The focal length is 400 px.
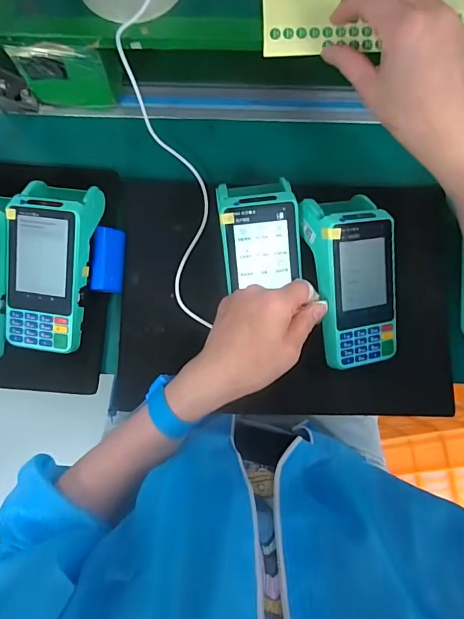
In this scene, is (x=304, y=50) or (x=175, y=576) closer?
(x=175, y=576)

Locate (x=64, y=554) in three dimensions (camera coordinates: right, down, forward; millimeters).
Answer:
(-127, 184, 304)

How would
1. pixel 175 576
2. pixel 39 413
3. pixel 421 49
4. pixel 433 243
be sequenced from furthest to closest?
pixel 39 413 > pixel 433 243 > pixel 421 49 > pixel 175 576

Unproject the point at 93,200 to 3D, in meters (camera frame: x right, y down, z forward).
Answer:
(-0.140, -0.111, 0.397)

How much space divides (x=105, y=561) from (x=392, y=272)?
350 mm

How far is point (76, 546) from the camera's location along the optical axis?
31.3 centimetres

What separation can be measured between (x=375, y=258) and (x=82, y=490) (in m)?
0.35

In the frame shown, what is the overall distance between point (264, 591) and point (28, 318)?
1.017 ft

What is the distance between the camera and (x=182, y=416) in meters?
0.34

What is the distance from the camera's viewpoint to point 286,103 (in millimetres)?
488

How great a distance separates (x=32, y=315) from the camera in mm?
394

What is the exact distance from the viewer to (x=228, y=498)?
341 millimetres

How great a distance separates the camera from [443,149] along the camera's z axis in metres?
0.32

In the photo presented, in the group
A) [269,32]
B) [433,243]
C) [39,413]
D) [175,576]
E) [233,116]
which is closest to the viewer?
[175,576]

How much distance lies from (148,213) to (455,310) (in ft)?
1.15

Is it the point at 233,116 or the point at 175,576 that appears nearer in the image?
the point at 175,576

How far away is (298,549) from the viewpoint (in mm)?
311

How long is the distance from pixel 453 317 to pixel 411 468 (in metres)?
0.38

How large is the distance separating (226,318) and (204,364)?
0.150 feet

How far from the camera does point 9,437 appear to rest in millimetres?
1228

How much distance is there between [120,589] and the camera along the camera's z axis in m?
0.26

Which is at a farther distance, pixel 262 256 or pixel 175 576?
pixel 262 256

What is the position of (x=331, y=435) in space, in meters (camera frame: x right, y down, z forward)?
(0.131, 0.167, 0.556)
